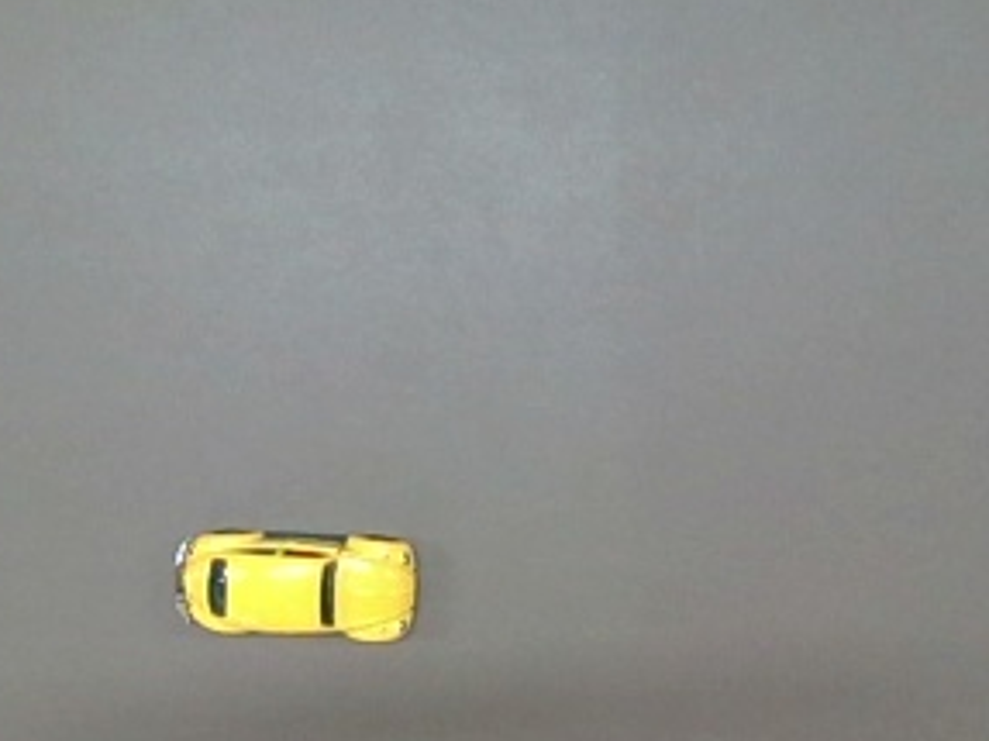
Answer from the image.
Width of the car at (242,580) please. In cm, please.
Maybe 4.7 centimeters.
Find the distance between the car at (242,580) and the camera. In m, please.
I'd say 0.593 meters.
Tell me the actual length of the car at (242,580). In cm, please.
My estimate is 10.8 centimeters.
